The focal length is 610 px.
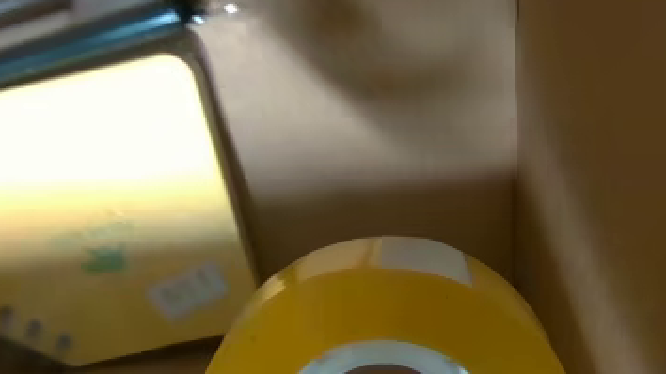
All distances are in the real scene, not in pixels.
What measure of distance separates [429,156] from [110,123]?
0.086 m

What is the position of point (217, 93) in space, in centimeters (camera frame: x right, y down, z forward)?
(-3.1, -2.5, 16.9)

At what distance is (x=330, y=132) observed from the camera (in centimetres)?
17.2

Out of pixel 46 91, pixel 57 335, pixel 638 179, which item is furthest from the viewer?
pixel 57 335

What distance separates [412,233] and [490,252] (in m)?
0.025

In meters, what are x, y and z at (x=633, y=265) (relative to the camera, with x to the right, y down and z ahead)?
(0.054, 0.014, 0.106)

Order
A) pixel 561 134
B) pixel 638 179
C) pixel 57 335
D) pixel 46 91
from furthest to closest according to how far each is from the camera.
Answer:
pixel 57 335
pixel 46 91
pixel 561 134
pixel 638 179

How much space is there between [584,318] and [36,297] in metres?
0.146

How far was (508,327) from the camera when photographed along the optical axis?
0.069 meters

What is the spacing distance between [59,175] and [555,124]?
5.00 inches

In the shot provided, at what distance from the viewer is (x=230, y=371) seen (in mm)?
71

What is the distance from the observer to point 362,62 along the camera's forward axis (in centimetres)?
16.7

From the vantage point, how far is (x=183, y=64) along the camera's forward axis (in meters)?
0.157

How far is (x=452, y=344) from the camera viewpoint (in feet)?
0.231

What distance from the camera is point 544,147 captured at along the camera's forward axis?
5.88 inches

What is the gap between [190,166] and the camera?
16.5 cm

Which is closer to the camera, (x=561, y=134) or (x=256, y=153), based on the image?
(x=561, y=134)

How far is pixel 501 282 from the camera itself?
79mm

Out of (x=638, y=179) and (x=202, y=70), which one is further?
(x=202, y=70)

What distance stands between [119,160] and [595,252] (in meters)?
0.119

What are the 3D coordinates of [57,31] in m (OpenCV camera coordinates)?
(-0.066, -0.037, 0.153)

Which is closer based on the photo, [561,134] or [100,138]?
[561,134]

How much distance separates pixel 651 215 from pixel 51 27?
0.139 m
